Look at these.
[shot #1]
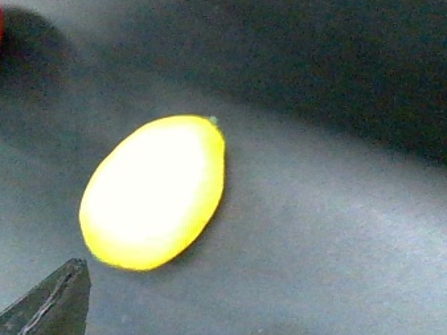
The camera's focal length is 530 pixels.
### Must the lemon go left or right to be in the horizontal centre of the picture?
right

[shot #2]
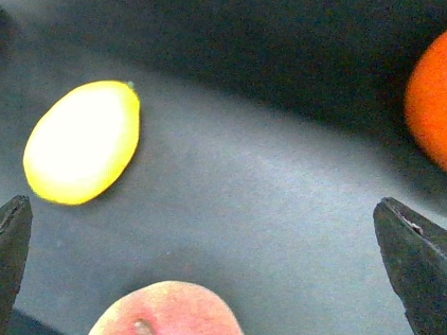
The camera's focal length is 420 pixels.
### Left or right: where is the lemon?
left

